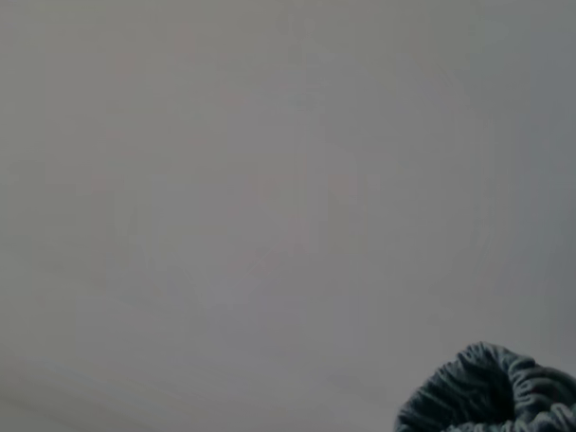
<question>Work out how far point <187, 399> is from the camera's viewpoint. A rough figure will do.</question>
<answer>roughly 804 mm</answer>
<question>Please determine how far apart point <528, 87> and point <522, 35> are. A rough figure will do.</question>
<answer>roughly 26 mm</answer>
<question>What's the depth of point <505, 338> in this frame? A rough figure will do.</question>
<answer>roughly 421 mm</answer>
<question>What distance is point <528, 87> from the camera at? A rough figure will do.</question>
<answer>roughly 250 mm</answer>
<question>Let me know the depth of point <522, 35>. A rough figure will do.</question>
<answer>roughly 232 mm</answer>
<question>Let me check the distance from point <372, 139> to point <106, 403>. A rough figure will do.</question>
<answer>roughly 807 mm</answer>
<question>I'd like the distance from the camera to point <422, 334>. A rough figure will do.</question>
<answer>roughly 459 mm</answer>
